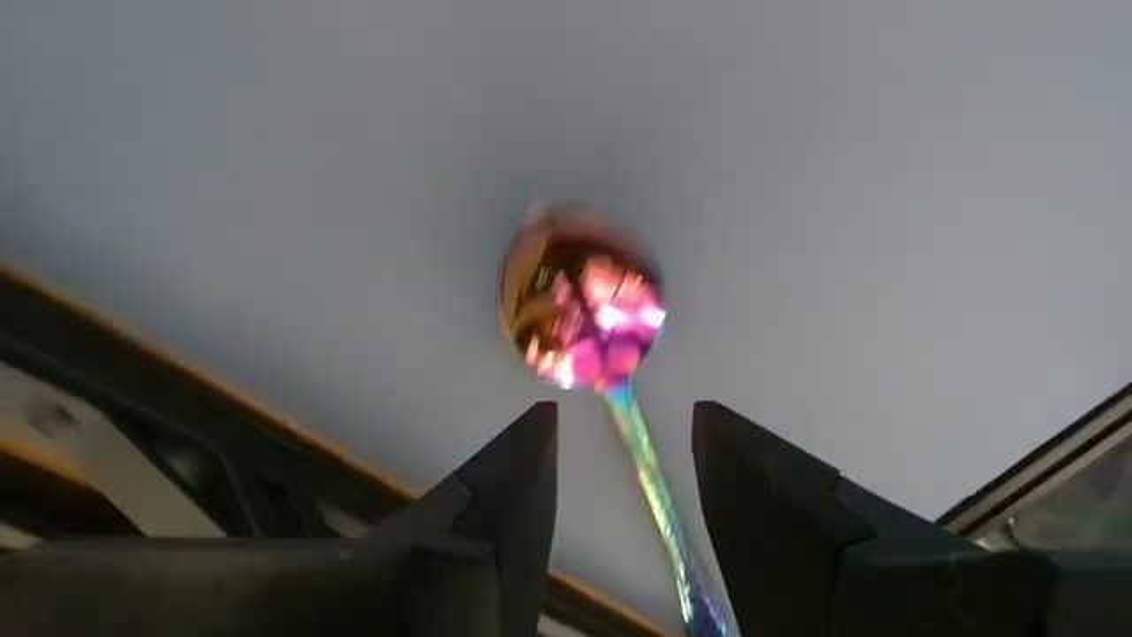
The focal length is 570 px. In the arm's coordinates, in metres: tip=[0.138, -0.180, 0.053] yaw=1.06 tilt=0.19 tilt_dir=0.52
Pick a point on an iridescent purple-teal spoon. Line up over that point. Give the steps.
Iridescent purple-teal spoon: pixel (593, 337)
Spot straight below the gripper: (574, 304)
Gap right in the picture: about 0.005 m
Gap up in the picture: about -0.011 m
Picture right, in the arm's axes = (cos(yaw), sin(yaw)) = (cos(1.06), sin(1.06)) = (0.489, 0.872)
Picture up, in the arm's axes = (-sin(yaw), cos(yaw)) = (-0.872, 0.489)
Move = gap right * picture right + gap up * picture up = 0.005 * (0.489, 0.872) + (-0.011) * (-0.872, 0.489) = (0.012, -0.001) m
New position = tip + move = (0.138, -0.180) + (0.012, -0.001) = (0.150, -0.181) m
Length of the move = sqrt(0.012^2 + (-0.001)^2) = 0.012 m
Lined up already (within 0.02 m)? 0.012 < 0.02, so yes
